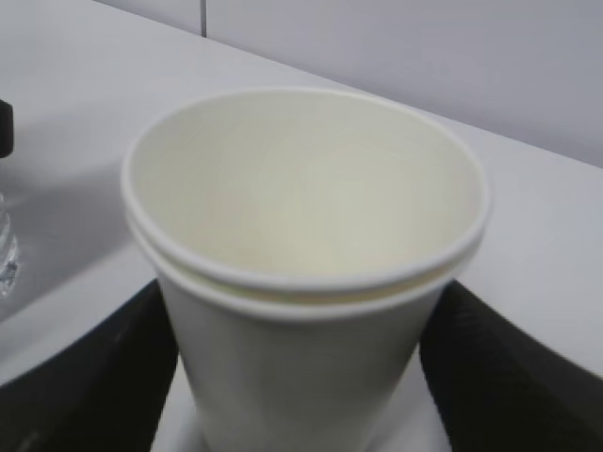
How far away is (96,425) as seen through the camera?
0.072 m

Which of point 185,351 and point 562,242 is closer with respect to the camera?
point 185,351

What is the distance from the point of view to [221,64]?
40.9cm

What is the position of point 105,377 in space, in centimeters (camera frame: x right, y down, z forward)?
(-3.2, 2.7, 7.6)

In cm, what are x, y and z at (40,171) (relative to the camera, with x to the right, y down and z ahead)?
(-14.0, -2.0, 24.9)

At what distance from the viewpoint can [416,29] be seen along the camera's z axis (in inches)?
13.75

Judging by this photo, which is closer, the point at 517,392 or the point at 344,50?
the point at 517,392

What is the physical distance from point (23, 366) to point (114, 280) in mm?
44

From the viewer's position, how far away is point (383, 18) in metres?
0.360

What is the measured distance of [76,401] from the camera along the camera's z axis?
67 millimetres

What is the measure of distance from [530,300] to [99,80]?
13.00 inches

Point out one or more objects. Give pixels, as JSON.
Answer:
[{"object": "cup", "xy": [301, 283]}]

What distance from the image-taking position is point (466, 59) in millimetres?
337

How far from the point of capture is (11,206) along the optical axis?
0.223 metres

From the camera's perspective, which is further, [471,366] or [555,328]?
[555,328]

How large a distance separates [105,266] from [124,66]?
0.248 m

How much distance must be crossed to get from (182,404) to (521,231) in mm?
178

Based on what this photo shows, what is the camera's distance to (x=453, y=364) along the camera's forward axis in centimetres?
10.0
